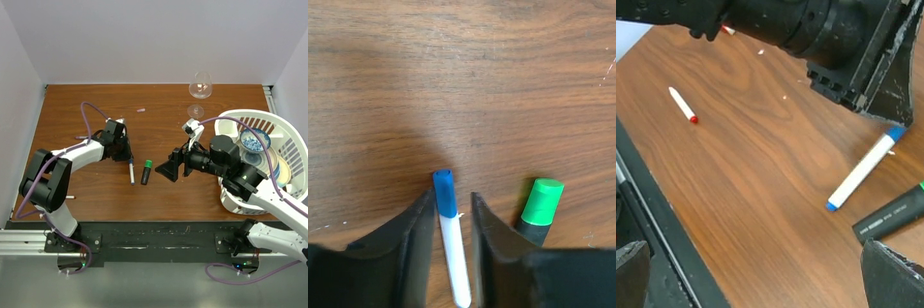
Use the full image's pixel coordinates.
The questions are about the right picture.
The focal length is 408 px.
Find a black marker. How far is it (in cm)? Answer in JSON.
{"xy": [889, 217], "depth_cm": 37.1}
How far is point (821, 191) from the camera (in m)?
0.426
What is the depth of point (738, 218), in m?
0.461
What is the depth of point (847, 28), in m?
0.293
